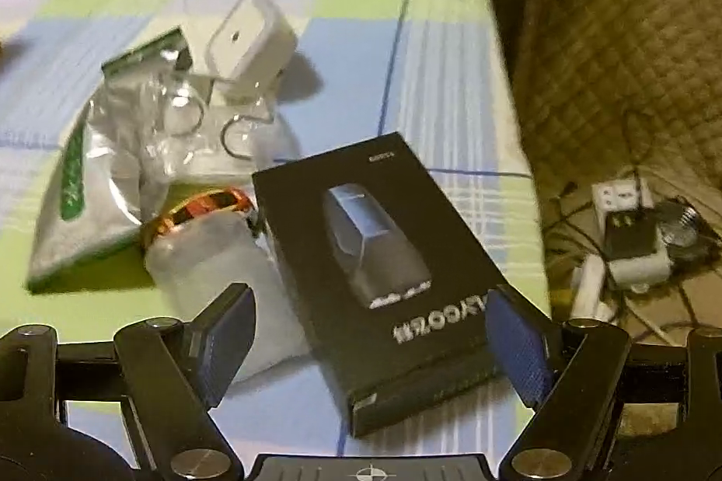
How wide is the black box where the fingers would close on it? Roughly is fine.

Around 0.08 m across.

